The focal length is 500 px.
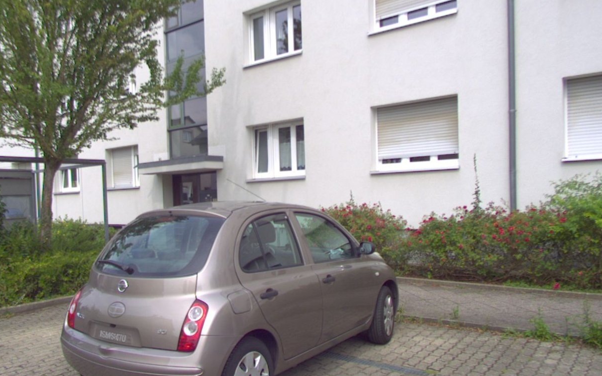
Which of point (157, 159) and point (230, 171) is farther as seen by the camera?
point (157, 159)

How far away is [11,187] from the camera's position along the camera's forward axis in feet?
35.2

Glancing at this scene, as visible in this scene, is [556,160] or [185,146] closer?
[556,160]

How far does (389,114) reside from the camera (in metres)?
10.8

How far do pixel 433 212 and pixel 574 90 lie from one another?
118 inches

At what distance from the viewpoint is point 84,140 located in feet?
26.7

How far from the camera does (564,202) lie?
7366 mm

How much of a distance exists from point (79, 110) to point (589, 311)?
26.8 ft

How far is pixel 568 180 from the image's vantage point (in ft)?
28.7

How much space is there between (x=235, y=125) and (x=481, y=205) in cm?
664

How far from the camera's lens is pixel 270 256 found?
3.90m

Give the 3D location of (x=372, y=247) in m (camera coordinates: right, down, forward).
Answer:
(0.66, 0.55, 4.84)

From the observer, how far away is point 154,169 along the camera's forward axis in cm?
1346

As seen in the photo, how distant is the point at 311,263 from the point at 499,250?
187 inches

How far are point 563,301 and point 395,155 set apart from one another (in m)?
4.58

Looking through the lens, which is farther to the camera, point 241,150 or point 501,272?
point 241,150

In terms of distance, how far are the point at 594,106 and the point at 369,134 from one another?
3.82 metres

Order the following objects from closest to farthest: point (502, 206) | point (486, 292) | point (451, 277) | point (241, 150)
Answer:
point (486, 292), point (451, 277), point (502, 206), point (241, 150)

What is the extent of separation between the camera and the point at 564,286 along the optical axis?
758 cm

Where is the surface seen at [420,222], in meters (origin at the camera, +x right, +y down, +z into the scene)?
(2.30, 0.65, 10.12)

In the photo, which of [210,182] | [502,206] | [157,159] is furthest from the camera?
[210,182]

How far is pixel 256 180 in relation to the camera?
12.7 m

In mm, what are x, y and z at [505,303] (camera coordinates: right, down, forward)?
(2615, 1458, 6798)
